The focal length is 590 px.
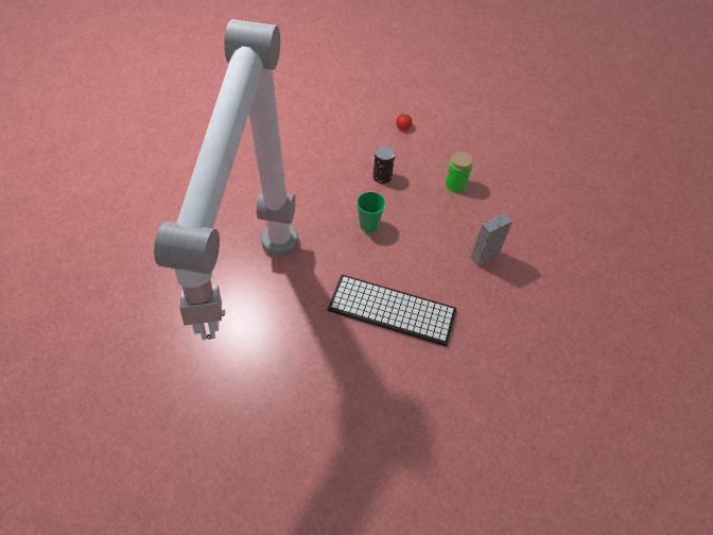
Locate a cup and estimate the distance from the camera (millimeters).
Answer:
(370, 205), 1893 millimeters

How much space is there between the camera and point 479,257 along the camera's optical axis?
5.946 ft

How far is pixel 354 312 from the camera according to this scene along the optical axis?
1.709 meters

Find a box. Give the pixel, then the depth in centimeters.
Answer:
[490,239], 174.1 centimeters

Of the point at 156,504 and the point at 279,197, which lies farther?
the point at 279,197

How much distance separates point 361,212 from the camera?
1823 mm

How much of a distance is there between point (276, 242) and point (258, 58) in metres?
0.698

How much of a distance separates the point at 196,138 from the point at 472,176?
0.984 metres

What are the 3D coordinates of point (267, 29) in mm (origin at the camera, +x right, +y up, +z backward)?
(-178, 480, -1195)

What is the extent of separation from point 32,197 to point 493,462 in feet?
5.334

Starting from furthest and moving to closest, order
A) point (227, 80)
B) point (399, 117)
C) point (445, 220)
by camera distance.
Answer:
point (399, 117)
point (445, 220)
point (227, 80)

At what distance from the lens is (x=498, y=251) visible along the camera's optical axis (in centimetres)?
183.8

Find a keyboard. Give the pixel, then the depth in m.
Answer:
(393, 310), 1.719 m

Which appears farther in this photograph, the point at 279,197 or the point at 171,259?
the point at 279,197

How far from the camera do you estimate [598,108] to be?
2298mm

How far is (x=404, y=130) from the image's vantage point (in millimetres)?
2162

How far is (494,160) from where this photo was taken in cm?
211.0

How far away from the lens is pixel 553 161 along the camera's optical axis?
2.120 metres

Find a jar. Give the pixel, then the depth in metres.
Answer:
[458, 172], 1.933 metres

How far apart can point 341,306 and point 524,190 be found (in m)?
0.794

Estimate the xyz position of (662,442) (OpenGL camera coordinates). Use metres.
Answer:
(0.802, -0.457, -1.545)
